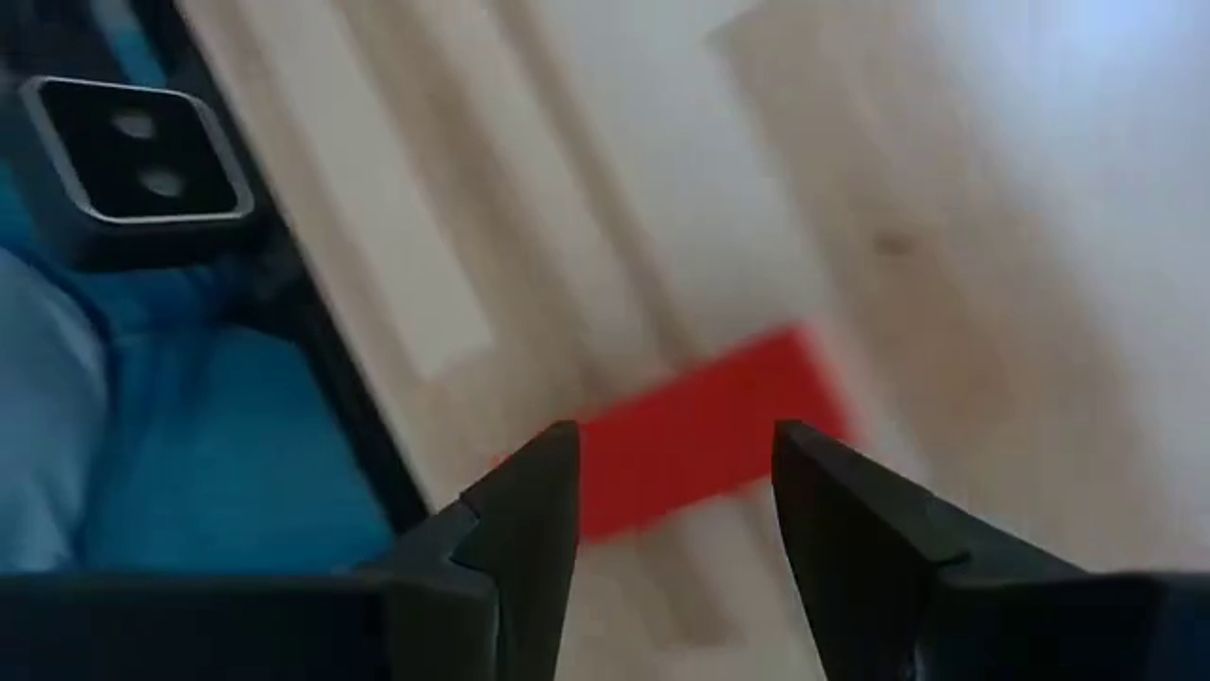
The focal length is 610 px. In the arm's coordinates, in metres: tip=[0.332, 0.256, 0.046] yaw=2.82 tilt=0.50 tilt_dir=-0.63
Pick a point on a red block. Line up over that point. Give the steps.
Red block: at (677, 445)
Going straight down, the gripper lands at: (732, 397)
Gap right in the picture ≈ -0.012 m
Gap up in the picture ≈ -0.014 m
Picture right, in the arm's axes = (cos(yaw), sin(yaw)) = (cos(2.82), sin(2.82)) = (-0.949, 0.316)
Picture up, in the arm's axes = (-sin(yaw), cos(yaw)) = (-0.316, -0.949)
Move = gap right × picture right + gap up × picture up = -0.012 × (-0.949, 0.316) + (-0.014) × (-0.316, -0.949) = (0.016, 0.009) m
Target = tip + move = (0.332, 0.256) + (0.016, 0.009) = (0.348, 0.265) m
Length of the move = √(0.016² + 0.009²) = 0.018 m
Lined up already (within 0.02 m)? 0.018 < 0.02, so yes
